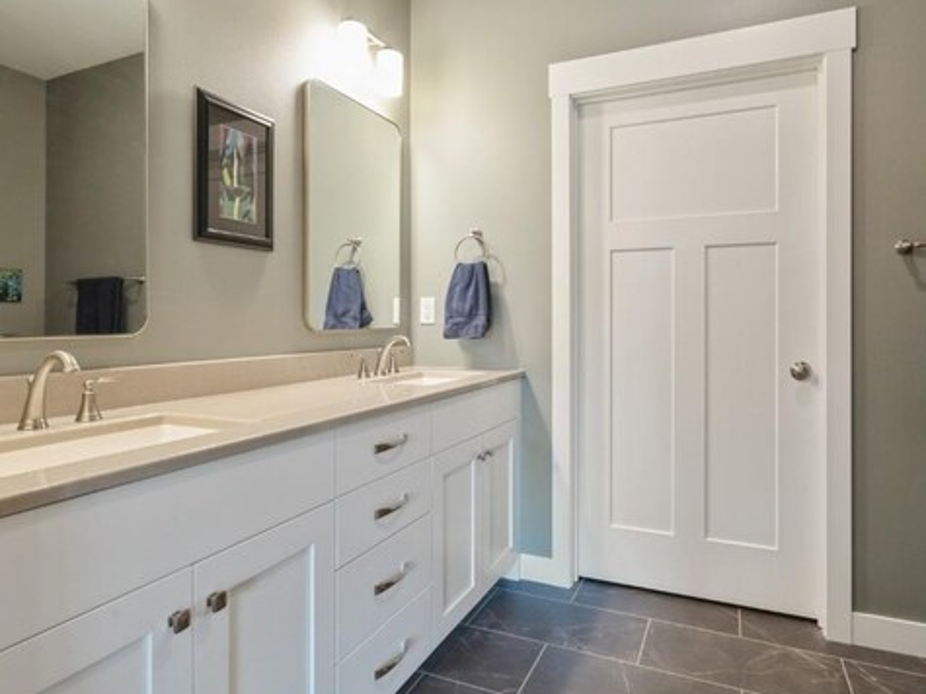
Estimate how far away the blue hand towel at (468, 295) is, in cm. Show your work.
Edges: (468, 261), (468, 339)
True span ≈ 32.5 cm
Apparent span = 339 − 261 = 78 px
Focal length ≈ 560 px
Distance = focal length × true span / apparent span = 560 × 32.5 / 78 = 233.3 cm
